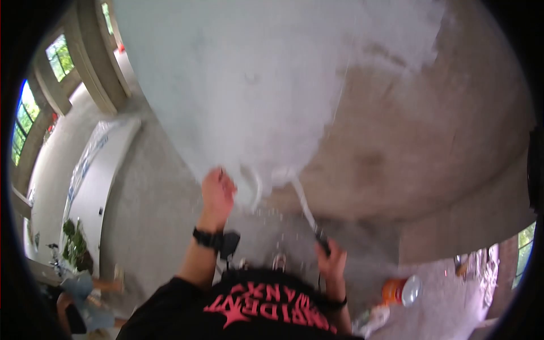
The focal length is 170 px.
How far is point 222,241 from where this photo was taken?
342mm

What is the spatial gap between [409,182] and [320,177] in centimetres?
65.3

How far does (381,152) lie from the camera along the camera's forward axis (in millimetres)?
626

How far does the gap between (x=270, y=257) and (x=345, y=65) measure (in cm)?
138.7

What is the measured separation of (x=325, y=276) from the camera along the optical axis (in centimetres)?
35.7

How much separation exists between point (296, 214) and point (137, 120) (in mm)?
2454

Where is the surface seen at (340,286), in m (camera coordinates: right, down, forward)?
(0.165, 0.293, 0.352)

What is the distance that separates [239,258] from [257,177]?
1094mm

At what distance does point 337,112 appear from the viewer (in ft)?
1.596

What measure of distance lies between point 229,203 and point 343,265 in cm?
31.8

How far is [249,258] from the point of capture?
1.309 metres

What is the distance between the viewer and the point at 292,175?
374mm

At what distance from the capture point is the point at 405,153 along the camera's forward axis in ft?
2.046

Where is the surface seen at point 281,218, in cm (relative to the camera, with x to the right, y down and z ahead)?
(5.0, 40.8, 149.6)

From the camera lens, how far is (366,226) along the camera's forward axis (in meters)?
1.441

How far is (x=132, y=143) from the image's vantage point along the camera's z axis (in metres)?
1.791

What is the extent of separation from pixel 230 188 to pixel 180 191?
51.43 inches

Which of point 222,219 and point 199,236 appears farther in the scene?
point 222,219

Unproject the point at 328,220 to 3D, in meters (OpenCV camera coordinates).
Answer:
(0.445, 0.415, 1.406)
